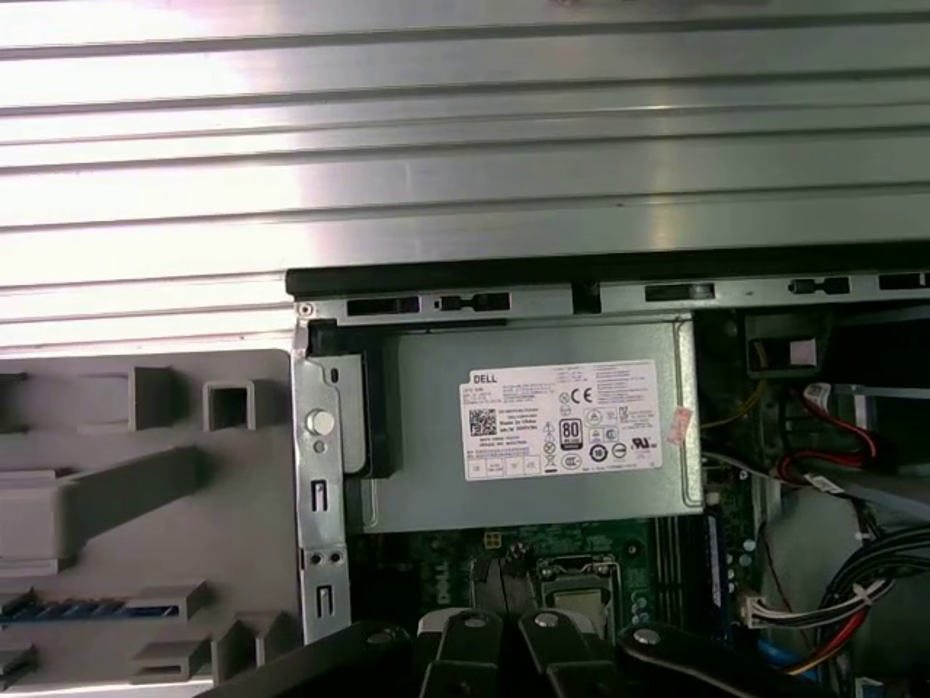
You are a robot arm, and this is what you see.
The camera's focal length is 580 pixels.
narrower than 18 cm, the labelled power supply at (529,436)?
Yes
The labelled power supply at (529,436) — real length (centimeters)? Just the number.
11.6
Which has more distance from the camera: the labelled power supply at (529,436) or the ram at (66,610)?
ram
